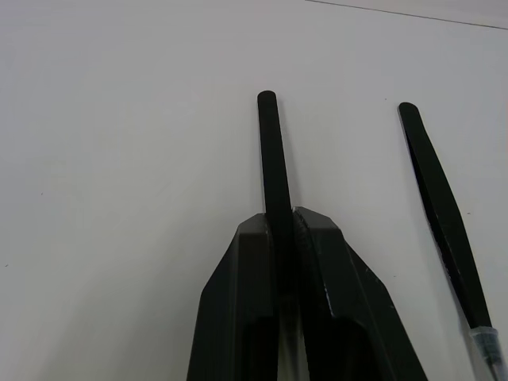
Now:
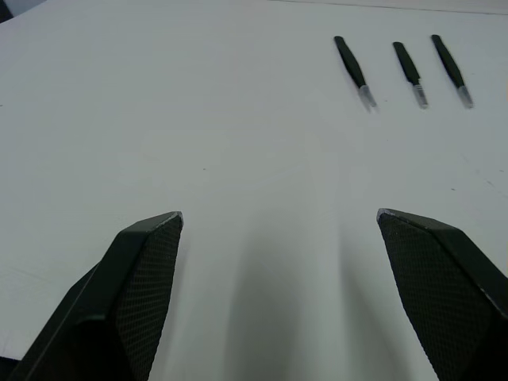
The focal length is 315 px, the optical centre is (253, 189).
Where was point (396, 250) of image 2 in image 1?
on the gripper
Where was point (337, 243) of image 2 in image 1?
out of view
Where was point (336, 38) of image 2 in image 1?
[396, 99]
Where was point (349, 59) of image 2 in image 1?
[426, 174]
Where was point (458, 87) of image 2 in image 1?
out of view
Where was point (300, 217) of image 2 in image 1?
out of view
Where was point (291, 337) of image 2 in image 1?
out of view
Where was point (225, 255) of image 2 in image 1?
out of view
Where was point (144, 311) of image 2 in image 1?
on the gripper
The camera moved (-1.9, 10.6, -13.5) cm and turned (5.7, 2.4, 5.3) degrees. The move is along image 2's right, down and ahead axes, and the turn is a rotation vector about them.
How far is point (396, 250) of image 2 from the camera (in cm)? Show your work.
Same point in image 1: it moves with the camera, so can't triangulate
Estimated depth ≈ 9.1 cm
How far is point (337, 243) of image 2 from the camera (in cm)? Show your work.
Same point in image 1: out of view, so can't triangulate
Estimated depth ≈ 14.4 cm
